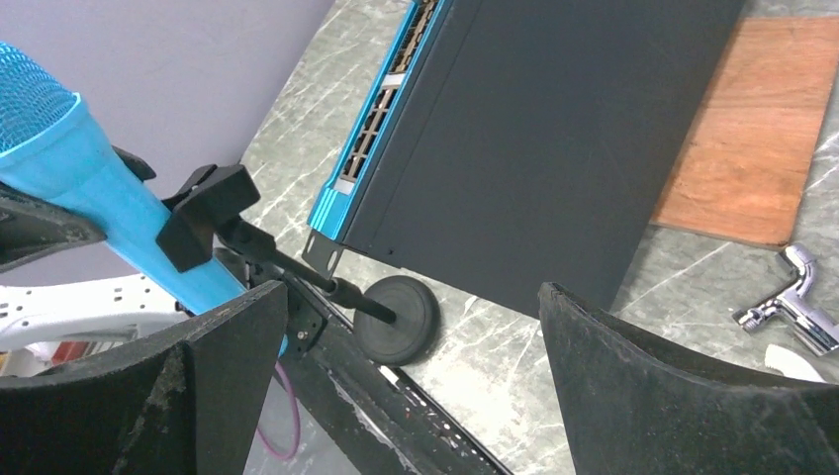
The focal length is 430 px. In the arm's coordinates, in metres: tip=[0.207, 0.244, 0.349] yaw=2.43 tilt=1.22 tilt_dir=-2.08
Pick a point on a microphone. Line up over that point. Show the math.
Microphone: pixel (89, 178)
Spot straight below the gripper: (581, 339)
Error right in the picture: about -0.141 m
Error up in the picture: about 0.054 m
Picture right, in the arm's axes = (cos(yaw), sin(yaw)) = (cos(2.43), sin(2.43)) = (-0.757, 0.653)
Picture up, in the arm's axes = (-sin(yaw), cos(yaw)) = (-0.653, -0.757)
Move = error right * picture right + error up * picture up = -0.141 * (-0.757, 0.653) + 0.054 * (-0.653, -0.757) = (0.071, -0.133) m
New position = tip + move = (0.207, 0.244) + (0.071, -0.133) = (0.278, 0.111) m
Distance to move = sqrt(0.071^2 + (-0.133)^2) = 0.151 m
Lined up already (within 0.02 m)? 0.151 >= 0.02, so no
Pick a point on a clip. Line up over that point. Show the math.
Clip: pixel (203, 213)
Spot straight below the gripper: (581, 339)
Error right in the picture: about -0.149 m
Error up in the picture: about 0.058 m
Picture right, in the arm's axes = (cos(yaw), sin(yaw)) = (cos(2.43), sin(2.43)) = (-0.757, 0.653)
Picture up, in the arm's axes = (-sin(yaw), cos(yaw)) = (-0.653, -0.757)
Move = error right * picture right + error up * picture up = -0.149 * (-0.757, 0.653) + 0.058 * (-0.653, -0.757) = (0.075, -0.141) m
New position = tip + move = (0.207, 0.244) + (0.075, -0.141) = (0.282, 0.103) m
Distance to move = sqrt(0.075^2 + (-0.141)^2) = 0.160 m
Lined up already (within 0.02 m)? 0.160 >= 0.02, so no
